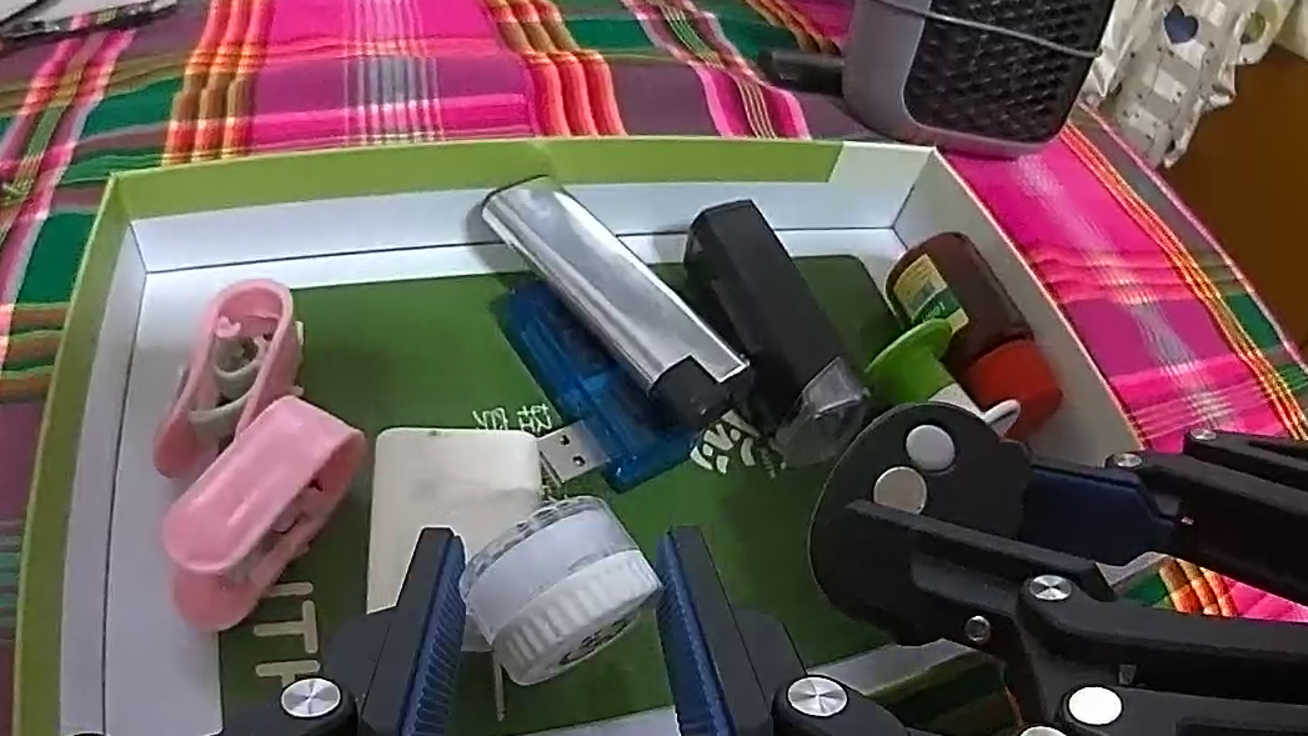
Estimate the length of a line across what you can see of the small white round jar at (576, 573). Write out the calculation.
Actual size ≈ 2.6 cm
Endpoints: (483, 640), (630, 536)
Size in the image = √((630 - 483)² + (640 - 536)²) = 180 px
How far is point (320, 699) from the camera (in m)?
0.077
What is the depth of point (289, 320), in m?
0.163
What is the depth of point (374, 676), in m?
0.082
